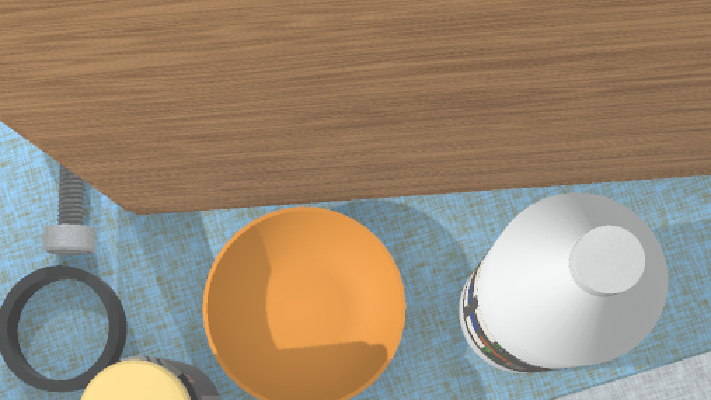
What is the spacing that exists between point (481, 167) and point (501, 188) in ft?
0.281

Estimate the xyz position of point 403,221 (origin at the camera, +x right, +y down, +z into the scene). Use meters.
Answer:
(0.034, 0.015, 0.812)

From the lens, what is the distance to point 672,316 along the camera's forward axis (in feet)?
2.611

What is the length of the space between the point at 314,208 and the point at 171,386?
0.177 metres

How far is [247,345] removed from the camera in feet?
2.586

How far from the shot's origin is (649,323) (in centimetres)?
55.9

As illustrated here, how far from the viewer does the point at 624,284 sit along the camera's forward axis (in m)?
0.491

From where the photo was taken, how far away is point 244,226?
2.559ft

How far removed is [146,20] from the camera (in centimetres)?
40.9

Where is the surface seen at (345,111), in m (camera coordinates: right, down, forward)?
(-0.005, -0.045, 0.562)

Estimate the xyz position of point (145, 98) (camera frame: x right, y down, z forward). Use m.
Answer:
(-0.098, -0.047, 0.512)

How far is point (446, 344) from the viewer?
0.796 metres

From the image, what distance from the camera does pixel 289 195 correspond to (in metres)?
0.781

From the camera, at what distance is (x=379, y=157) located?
0.677 m

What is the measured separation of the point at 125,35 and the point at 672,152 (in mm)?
416
